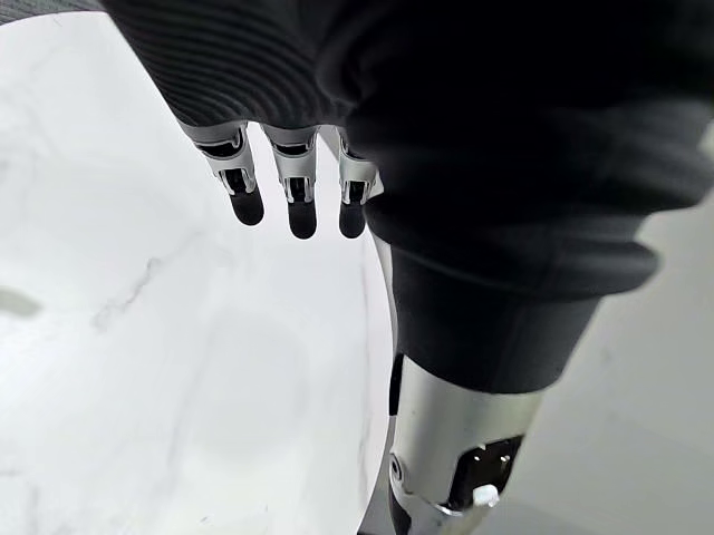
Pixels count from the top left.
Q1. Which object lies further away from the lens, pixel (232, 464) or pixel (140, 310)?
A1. Pixel (232, 464)

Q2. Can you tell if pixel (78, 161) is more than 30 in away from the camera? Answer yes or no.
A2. No

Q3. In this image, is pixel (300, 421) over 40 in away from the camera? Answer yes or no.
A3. No

